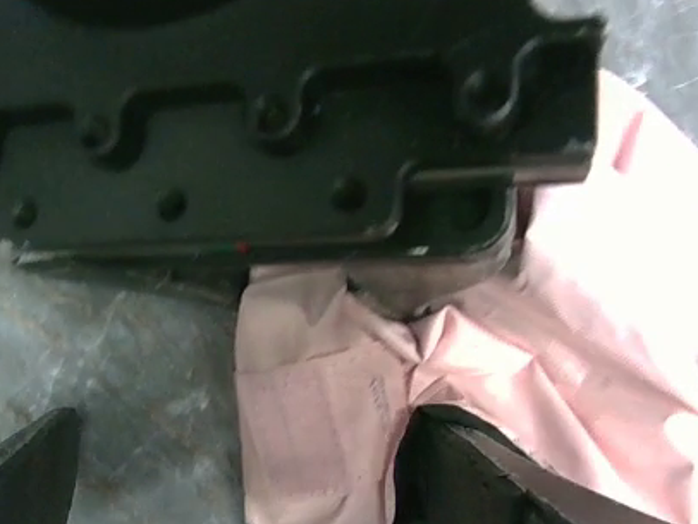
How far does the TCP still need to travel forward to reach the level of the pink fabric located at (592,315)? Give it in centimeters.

Approximately 1.0 cm

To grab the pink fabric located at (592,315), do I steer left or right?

Right

